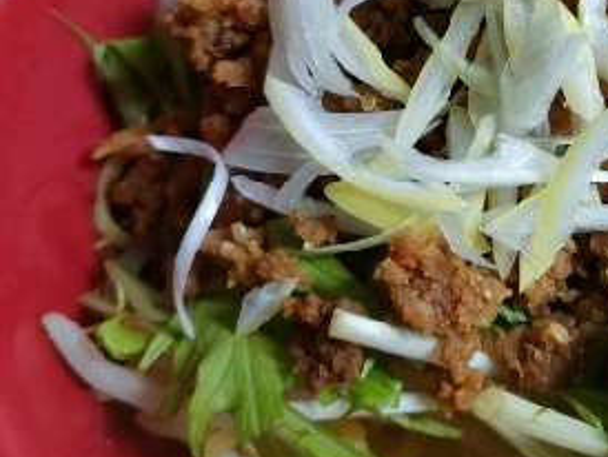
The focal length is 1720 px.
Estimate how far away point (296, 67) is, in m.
0.317
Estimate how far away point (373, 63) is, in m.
0.312
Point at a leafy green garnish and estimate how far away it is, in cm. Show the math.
Position in the image: (227, 371)
Edges: (203, 300), (249, 440)
Apparent span = √((249 − 203)² + (440 − 300)²) = 147 px
Actual span ≈ 2.7 cm
Depth = focal length × actual span ÷ apparent span = 1720 × 2.7 ÷ 147 = 31.6 cm
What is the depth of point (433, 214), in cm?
30.4
